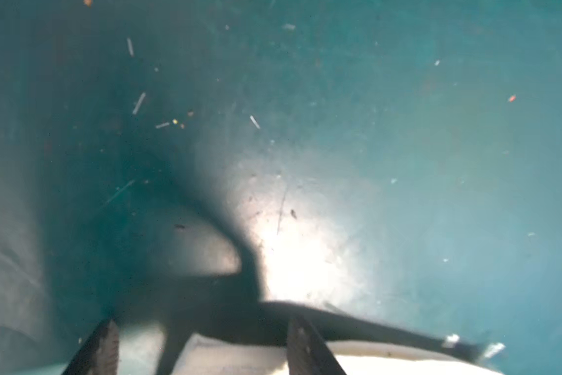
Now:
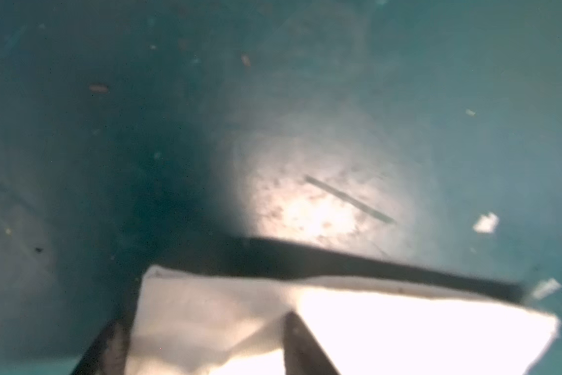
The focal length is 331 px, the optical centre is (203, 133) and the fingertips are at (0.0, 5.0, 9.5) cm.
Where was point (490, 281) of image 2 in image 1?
[453, 342]
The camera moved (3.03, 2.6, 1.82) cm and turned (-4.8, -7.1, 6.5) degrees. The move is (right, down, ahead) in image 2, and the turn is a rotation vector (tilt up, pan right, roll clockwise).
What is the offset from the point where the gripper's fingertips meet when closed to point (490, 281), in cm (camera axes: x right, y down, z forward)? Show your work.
In image 1: (453, 342)
Lens distortion: small, but non-square pixels can throw off triangulation
Depth by eye ≈ 10.2 cm
Right of the camera ≈ 8.9 cm
Down from the camera ≈ 4.2 cm
Offset = (right, down, depth) - fingertips = (8.9, 4.2, 10.2) - (0.0, 5.0, 9.5) = (8.9, -0.8, 0.7) cm
Between the fingers? no
